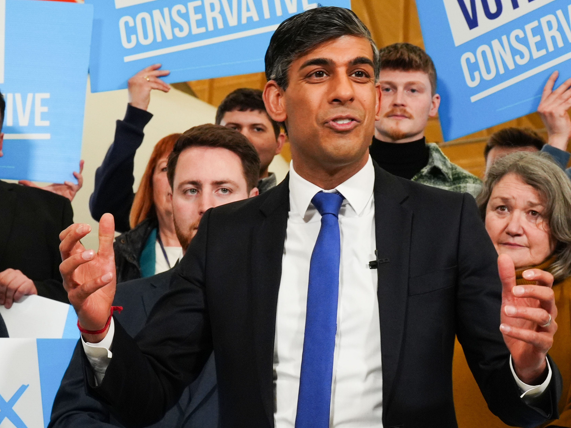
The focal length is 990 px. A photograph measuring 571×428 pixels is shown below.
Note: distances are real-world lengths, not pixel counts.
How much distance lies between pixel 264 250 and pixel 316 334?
0.68ft

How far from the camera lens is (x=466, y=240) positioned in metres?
1.72

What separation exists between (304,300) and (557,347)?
1.17 m

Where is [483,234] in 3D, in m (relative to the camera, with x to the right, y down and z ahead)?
(0.35, 0.04, 1.74)

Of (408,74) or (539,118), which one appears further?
(539,118)

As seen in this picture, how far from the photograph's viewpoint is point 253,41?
381 centimetres

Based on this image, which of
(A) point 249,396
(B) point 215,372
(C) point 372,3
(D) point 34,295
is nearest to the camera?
(A) point 249,396

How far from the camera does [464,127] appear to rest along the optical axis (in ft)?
11.7

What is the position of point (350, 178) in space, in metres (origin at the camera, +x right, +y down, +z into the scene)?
(0.12, -0.06, 1.78)

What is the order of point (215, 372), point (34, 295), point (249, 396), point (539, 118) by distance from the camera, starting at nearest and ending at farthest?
point (249, 396) < point (215, 372) < point (34, 295) < point (539, 118)

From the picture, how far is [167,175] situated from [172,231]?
402 mm

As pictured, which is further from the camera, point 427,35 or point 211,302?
point 427,35

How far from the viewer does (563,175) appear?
2841 millimetres

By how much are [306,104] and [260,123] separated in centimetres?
222

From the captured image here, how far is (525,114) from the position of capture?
3.30 meters

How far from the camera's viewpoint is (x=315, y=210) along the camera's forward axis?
5.86 feet

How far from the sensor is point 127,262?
3385 millimetres

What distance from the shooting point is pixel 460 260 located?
1702 mm

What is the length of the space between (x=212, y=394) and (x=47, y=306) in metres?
1.11

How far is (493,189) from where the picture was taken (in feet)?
9.45

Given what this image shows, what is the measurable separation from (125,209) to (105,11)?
0.81 meters

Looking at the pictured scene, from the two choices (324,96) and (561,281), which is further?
(561,281)

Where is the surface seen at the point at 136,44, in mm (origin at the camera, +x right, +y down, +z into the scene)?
(-579, -657, 3902)
